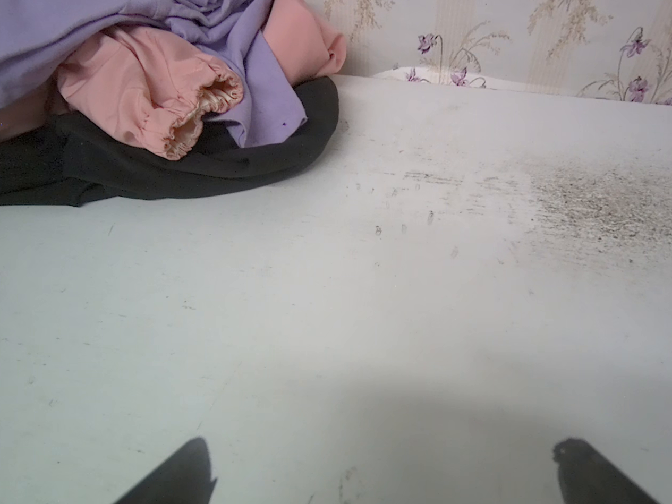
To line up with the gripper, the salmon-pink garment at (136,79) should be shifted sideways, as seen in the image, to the right.
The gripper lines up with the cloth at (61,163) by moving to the left.
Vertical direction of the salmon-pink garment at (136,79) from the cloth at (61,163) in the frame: up
